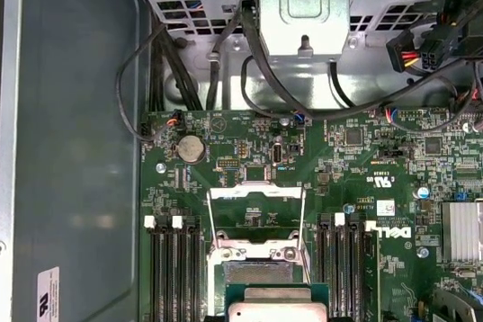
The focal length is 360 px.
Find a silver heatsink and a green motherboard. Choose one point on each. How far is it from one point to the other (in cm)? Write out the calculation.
Silver heatsink: pixel (478, 228), depth ≈ 24.8 cm
Green motherboard: pixel (376, 206), depth ≈ 26.4 cm
Offset across the image ≈ 6.8 cm
Depth offset = 26.4 − 24.8 = 1.6 cm
Straight-line distance = √(offset across the image² + depth offset²) = √(6.8² + 1.6²) = 7.0 cm
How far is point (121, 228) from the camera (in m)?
0.247
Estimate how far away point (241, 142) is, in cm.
27.2
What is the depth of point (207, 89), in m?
0.292
